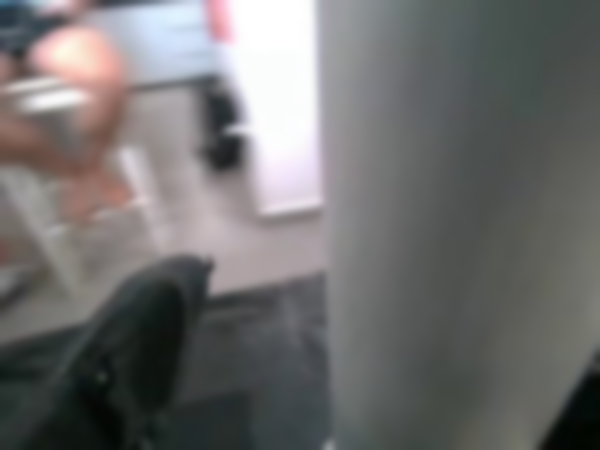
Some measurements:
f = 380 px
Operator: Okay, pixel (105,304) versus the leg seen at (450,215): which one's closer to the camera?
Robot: leg seen at (450,215)
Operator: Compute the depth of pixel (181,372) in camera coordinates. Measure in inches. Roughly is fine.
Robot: 3
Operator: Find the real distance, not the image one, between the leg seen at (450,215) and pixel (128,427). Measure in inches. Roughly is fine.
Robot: 3
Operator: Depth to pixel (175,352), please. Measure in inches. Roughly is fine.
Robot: 3
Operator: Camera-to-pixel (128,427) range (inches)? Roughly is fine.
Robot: 3
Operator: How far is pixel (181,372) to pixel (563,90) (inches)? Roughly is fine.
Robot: 3
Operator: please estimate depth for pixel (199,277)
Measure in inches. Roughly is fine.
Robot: 3
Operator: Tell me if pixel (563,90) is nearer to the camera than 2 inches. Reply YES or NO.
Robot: YES
